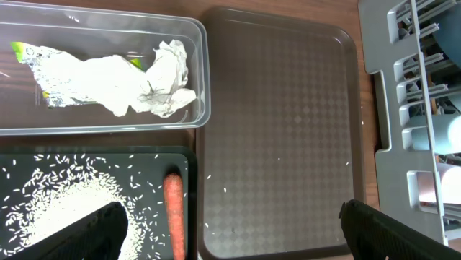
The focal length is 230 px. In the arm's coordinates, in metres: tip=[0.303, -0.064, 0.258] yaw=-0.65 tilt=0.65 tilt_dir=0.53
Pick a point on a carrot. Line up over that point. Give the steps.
Carrot: pixel (171, 183)
Spot straight below the gripper: (181, 176)
Error right in the image ~ -0.014 m
Error up in the image ~ -0.007 m
Image right, in the arm's axes = (cos(yaw), sin(yaw)) = (cos(-0.65), sin(-0.65)) = (0.796, -0.605)
Image up, in the arm's axes = (-sin(yaw), cos(yaw)) = (0.605, 0.796)
Move = error right * image right + error up * image up = -0.014 * (0.796, -0.605) + (-0.007) * (0.605, 0.796) = (-0.015, 0.003) m
Target = tip + move = (0.303, -0.064) + (-0.015, 0.003) = (0.288, -0.061) m
Length of the move = sqrt((-0.015)**2 + 0.003**2) = 0.015 m
Already lined up (within 0.02 m)? 0.015 < 0.02, so yes
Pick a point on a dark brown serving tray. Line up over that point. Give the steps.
Dark brown serving tray: pixel (279, 138)
Spot straight below the gripper: (181, 176)
Error right in the image ~ 0.161 m
Error up in the image ~ 0.064 m
Image right, in the arm's axes = (cos(yaw), sin(yaw)) = (cos(-0.65), sin(-0.65)) = (0.796, -0.605)
Image up, in the arm's axes = (-sin(yaw), cos(yaw)) = (0.605, 0.796)
Move = error right * image right + error up * image up = 0.161 * (0.796, -0.605) + 0.064 * (0.605, 0.796) = (0.167, -0.046) m
Target = tip + move = (0.303, -0.064) + (0.167, -0.046) = (0.470, -0.110) m
Length of the move = sqrt(0.167**2 + (-0.046)**2) = 0.173 m
Already lined up (within 0.02 m)? 0.173 >= 0.02, so no
